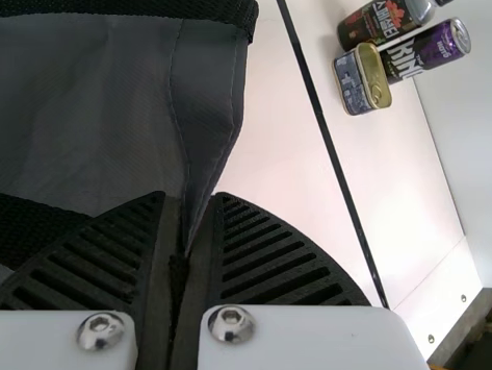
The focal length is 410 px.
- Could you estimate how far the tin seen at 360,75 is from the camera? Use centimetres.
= 58.2
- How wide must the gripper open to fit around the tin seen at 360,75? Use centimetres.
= 6.8
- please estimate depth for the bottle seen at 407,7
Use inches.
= 21.3
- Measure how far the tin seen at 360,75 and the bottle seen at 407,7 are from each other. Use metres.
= 0.104
